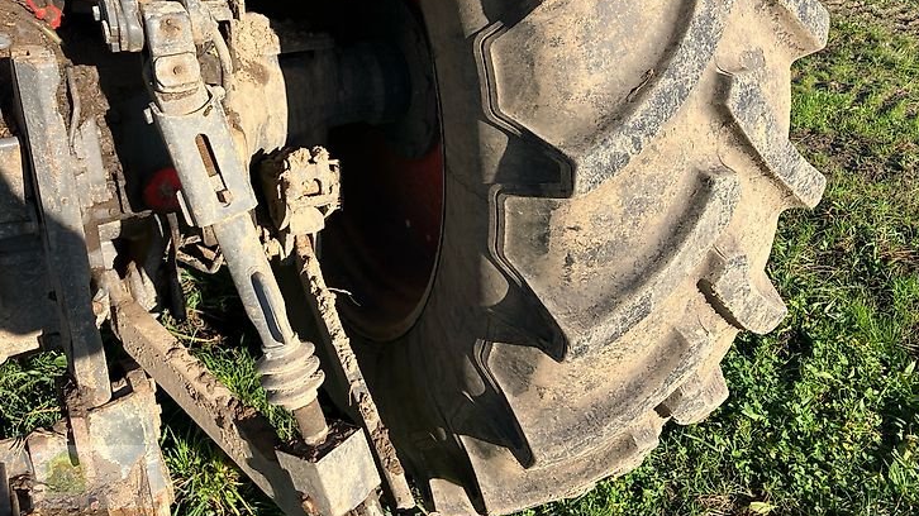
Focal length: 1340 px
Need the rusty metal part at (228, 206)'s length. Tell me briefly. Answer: My estimate is 80cm.
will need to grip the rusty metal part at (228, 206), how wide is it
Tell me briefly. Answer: Something like 11cm.
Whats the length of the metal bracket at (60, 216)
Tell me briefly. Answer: around 65cm
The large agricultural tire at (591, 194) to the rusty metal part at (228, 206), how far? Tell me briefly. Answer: The distance is about 64cm.
